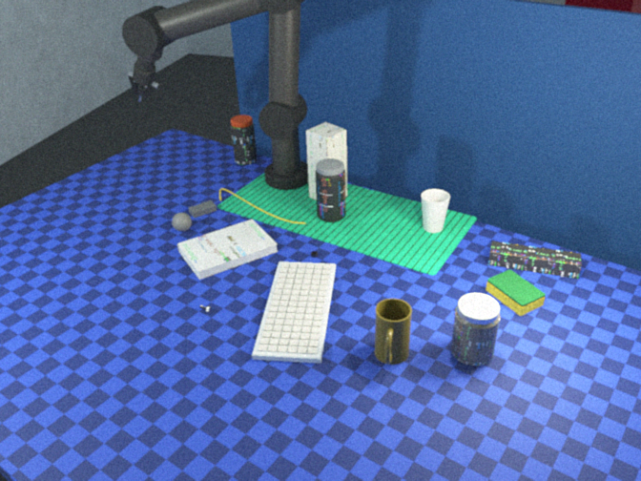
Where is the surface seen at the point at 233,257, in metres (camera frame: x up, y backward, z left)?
(-0.038, -1.417, 0.200)

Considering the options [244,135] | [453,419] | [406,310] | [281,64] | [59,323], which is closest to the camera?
[453,419]

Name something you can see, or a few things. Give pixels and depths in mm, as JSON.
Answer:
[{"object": "keyboard", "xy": [296, 313], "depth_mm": 1251}, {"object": "block", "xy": [202, 209], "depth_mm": 1609}, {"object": "box", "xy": [535, 260], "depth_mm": 1348}, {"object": "cup", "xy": [434, 209], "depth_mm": 1462}]

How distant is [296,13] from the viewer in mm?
1476

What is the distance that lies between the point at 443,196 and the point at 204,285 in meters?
0.607

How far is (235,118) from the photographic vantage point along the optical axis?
180.2 cm

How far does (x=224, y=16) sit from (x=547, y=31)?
813 mm

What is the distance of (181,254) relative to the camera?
1.469 metres

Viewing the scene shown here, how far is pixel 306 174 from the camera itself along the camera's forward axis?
1716mm

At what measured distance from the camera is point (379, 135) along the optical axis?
80.07 inches

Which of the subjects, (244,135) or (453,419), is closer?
(453,419)

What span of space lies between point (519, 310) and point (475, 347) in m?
0.190

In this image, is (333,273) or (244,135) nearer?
(333,273)

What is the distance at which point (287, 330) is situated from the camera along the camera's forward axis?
120.9cm

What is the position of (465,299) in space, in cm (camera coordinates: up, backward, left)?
(-10.6, -111.7, -26.4)

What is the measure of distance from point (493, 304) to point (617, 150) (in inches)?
30.19

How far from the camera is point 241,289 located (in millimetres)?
1350

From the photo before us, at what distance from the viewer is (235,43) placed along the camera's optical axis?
2.218m
